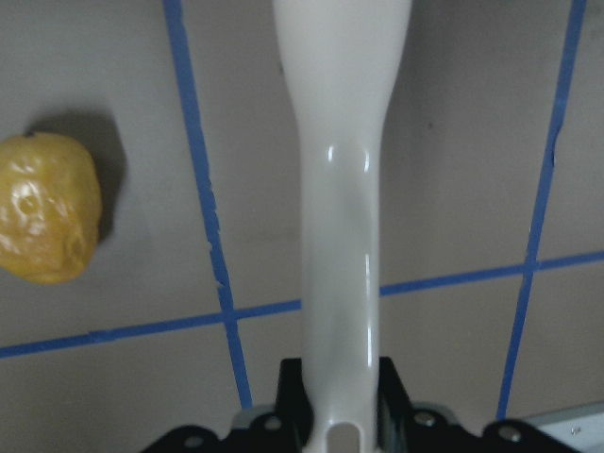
Operator: What's the distance from my viewpoint to pixel <552, 59>?
1. 11.1 inches
2. 5.6 inches
3. 2.8 inches
4. 1.4 inches
Robot: 1
Operator: What's the depth to pixel <452, 270>?
1. 13.7 inches
2. 9.4 inches
Robot: 1
Operator: Say which is nearer to the lens: pixel <375, 196> or pixel <6, 165>.
1. pixel <6, 165>
2. pixel <375, 196>
Robot: 2
Operator: How far does pixel <545, 347> lie from the point of view of this shot?
1. 26.3 inches
2. 15.9 inches
Robot: 2
Operator: Can you tell how far pixel <286, 168> is from the camera?
1. 11.4 inches
2. 27.3 inches
3. 7.3 inches
4. 17.6 inches
Robot: 1
Operator: depth from camera for pixel <129, 133>
1. 1.7 inches
2. 3.2 inches
3. 5.7 inches
4. 10.4 inches
Robot: 4
Operator: Estimate, in the real 3D scene, the distance from pixel <545, 347> to pixel <375, 196>.
1. 14.3 inches
2. 4.2 inches
3. 7.8 inches
Robot: 1
